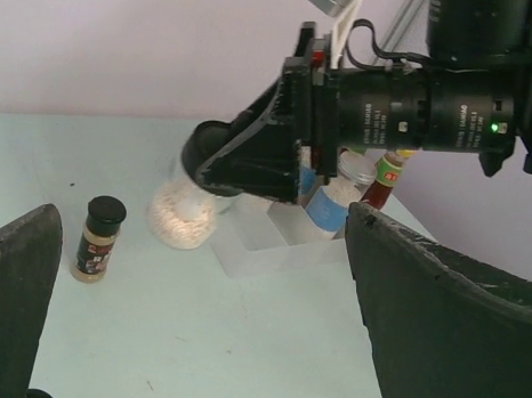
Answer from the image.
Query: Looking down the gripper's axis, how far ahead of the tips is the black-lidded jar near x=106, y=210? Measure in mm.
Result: The black-lidded jar near x=106, y=210 is 203mm ahead.
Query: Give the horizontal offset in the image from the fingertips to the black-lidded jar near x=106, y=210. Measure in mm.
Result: From here, 104mm left.
